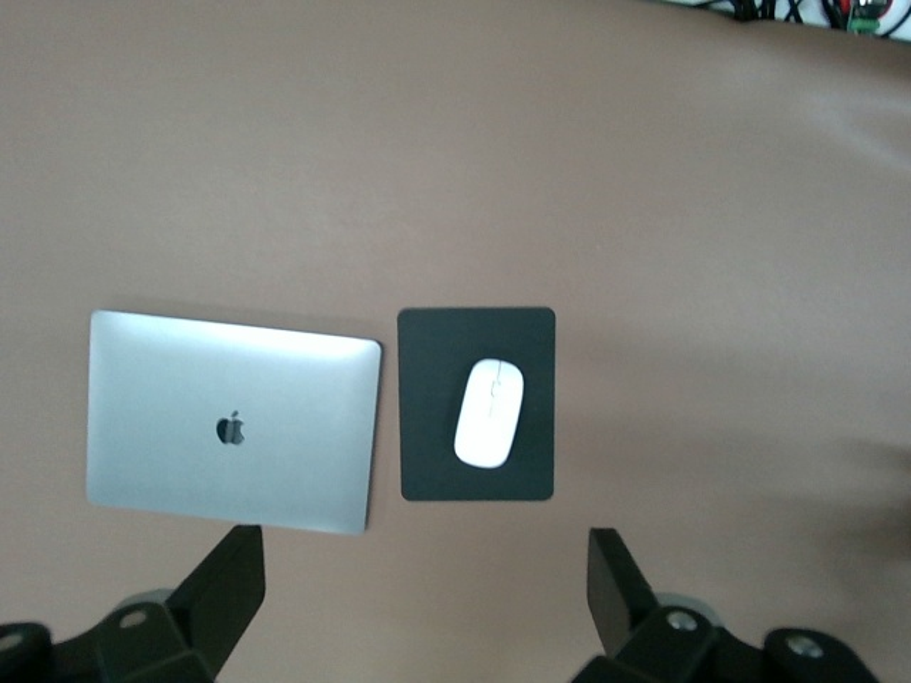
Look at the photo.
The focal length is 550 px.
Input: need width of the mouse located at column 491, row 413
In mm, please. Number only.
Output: 59
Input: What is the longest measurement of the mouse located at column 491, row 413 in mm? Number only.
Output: 112
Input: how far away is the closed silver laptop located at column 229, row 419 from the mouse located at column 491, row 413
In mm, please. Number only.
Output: 276
